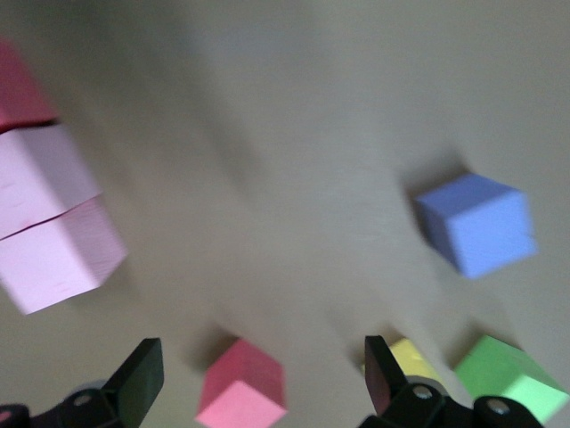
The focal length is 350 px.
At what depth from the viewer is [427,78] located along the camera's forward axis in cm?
28.6

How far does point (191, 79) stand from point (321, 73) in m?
0.105

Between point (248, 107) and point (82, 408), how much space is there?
0.774 ft

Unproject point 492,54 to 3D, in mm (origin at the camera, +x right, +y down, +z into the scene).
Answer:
(170, -133, 283)

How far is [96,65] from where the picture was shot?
26.7 centimetres

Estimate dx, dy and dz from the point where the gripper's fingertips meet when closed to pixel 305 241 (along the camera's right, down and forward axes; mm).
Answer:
(28, -36, 161)

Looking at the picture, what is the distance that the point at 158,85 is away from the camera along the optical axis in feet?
0.899

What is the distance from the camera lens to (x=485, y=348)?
1.213 feet

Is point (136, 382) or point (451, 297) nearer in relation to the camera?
point (136, 382)

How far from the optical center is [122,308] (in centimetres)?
33.5

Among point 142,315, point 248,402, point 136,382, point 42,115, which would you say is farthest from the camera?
point 142,315

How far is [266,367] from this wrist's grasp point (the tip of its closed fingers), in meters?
0.207

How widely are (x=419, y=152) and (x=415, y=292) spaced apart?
143 mm

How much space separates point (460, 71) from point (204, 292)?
0.302m

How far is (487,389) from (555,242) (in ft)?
0.534

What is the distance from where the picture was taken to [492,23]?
27.5 centimetres

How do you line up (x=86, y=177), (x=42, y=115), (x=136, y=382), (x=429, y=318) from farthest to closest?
(x=429, y=318) > (x=86, y=177) > (x=42, y=115) > (x=136, y=382)

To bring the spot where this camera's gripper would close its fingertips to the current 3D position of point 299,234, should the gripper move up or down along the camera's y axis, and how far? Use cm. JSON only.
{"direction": "up", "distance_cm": 4.2}

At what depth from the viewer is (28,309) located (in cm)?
25.7

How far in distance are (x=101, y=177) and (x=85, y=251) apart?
2.70 inches

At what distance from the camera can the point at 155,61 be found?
0.268 m

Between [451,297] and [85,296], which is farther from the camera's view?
[451,297]

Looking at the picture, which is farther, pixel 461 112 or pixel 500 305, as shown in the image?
pixel 500 305

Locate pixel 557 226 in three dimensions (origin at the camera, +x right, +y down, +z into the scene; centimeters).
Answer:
(26.9, 1.1, 33.9)

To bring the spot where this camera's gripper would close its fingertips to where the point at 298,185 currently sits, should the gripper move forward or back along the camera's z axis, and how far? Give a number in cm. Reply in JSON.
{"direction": "forward", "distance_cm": 14.3}

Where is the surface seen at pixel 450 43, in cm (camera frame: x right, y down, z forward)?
(13.3, -14.0, 27.8)

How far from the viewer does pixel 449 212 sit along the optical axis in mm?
276
